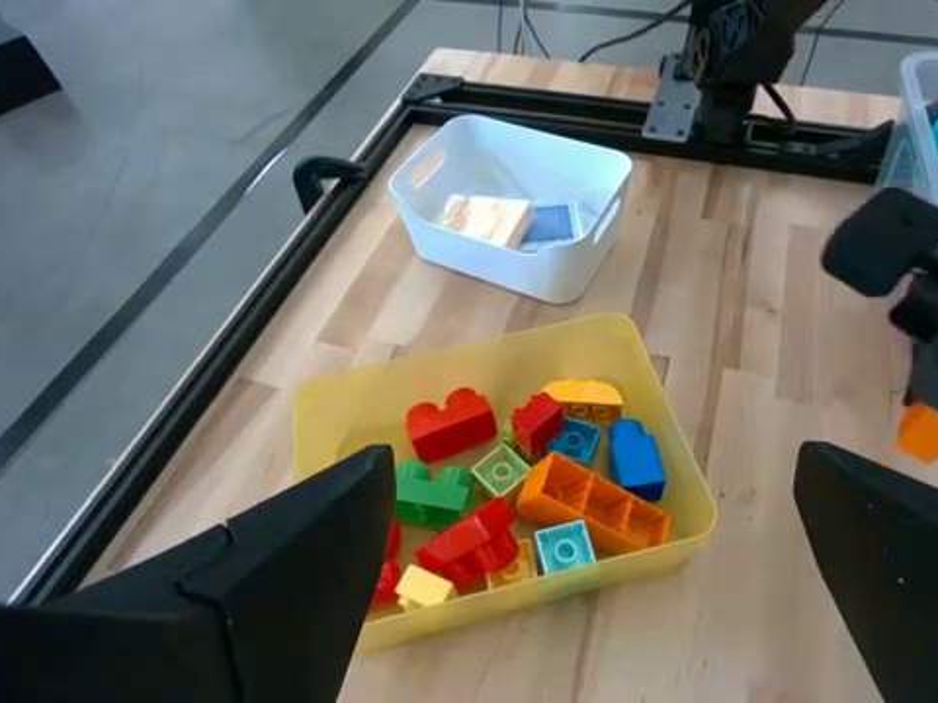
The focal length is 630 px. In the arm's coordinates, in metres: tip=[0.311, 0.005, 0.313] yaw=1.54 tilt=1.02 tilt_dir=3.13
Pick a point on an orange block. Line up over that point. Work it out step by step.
Orange block: at (569, 495)
Where the gripper would land: below the picture
Offset right in the picture ≈ -0.004 m
Offset up in the picture ≈ 0.134 m
Picture right, in the arm's axes = (cos(yaw), sin(yaw)) = (cos(1.54), sin(1.54)) = (0.031, 1.000)
Picture up, in the arm's axes = (-sin(yaw), cos(yaw)) = (-1.000, 0.031)
Move = offset right × picture right + offset up × picture up = -0.004 × (0.031, 1.000) + 0.134 × (-1.000, 0.031) = (-0.134, 0.000) m
Goal = tip + move = (0.311, 0.005) + (-0.134, 0.000) = (0.177, 0.005) m
Distance to move = √((-0.134)² + 0.000²) = 0.134 m
Lined up already (within 0.02 m)? 0.134 ≥ 0.02, so no
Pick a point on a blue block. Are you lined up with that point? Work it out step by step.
Blue block: at (639, 475)
Where the gripper would land: below the picture
Offset right in the picture ≈ 0.044 m
Offset up in the picture ≈ 0.153 m
Picture right, in the arm's axes = (cos(yaw), sin(yaw)) = (cos(1.54), sin(1.54)) = (0.031, 1.000)
Picture up, in the arm's axes = (-sin(yaw), cos(yaw)) = (-1.000, 0.031)
Move = offset right × picture right + offset up × picture up = 0.044 × (0.031, 1.000) + 0.153 × (-1.000, 0.031) = (-0.152, 0.049) m
Goal = tip + move = (0.311, 0.005) + (-0.152, 0.049) = (0.159, 0.054) m
Distance to move = √((-0.152)² + 0.049²) = 0.160 m
Lined up (within 0.02 m)? 0.160 ≥ 0.02, so no
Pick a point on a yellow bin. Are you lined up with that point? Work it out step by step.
Yellow bin: at (352, 403)
Where the gripper would land: below the picture
Offset right in the picture ≈ -0.168 m
Offset up in the picture ≈ 0.219 m
Picture right, in the arm's axes = (cos(yaw), sin(yaw)) = (cos(1.54), sin(1.54)) = (0.031, 1.000)
Picture up, in the arm's axes = (-sin(yaw), cos(yaw)) = (-1.000, 0.031)
Move = offset right × picture right + offset up × picture up = -0.168 × (0.031, 1.000) + 0.219 × (-1.000, 0.031) = (-0.224, -0.161) m
Goal = tip + move = (0.311, 0.005) + (-0.224, -0.161) = (0.087, -0.156) m
Distance to move = √((-0.224)² + (-0.161)²) = 0.276 m
Lined up (within 0.02 m)? 0.276 ≥ 0.02, so no
